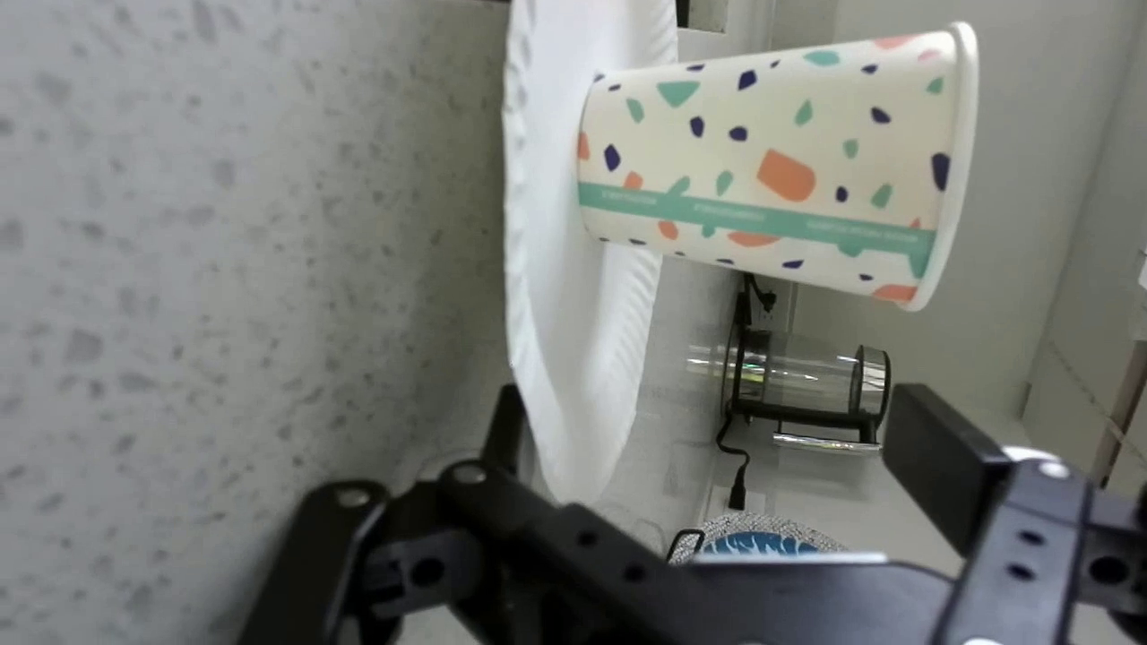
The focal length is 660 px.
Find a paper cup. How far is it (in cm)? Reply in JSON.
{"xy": [774, 162], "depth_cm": 18.3}
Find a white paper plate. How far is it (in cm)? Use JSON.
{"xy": [579, 280], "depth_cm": 22.6}
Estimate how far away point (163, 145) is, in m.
0.075
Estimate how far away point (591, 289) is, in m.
0.240
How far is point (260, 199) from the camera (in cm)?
9.0
